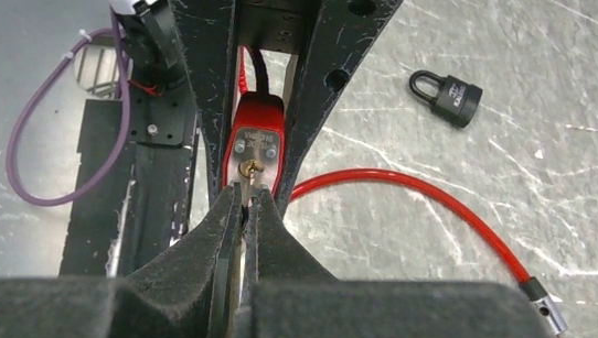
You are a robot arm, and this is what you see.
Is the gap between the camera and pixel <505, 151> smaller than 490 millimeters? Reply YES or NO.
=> NO
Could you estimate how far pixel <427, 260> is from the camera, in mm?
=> 561 millimeters
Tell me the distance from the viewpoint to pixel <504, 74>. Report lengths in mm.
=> 665 millimeters
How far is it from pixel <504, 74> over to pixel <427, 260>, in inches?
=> 11.4 inches
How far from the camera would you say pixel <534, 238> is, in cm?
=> 59.7 centimeters
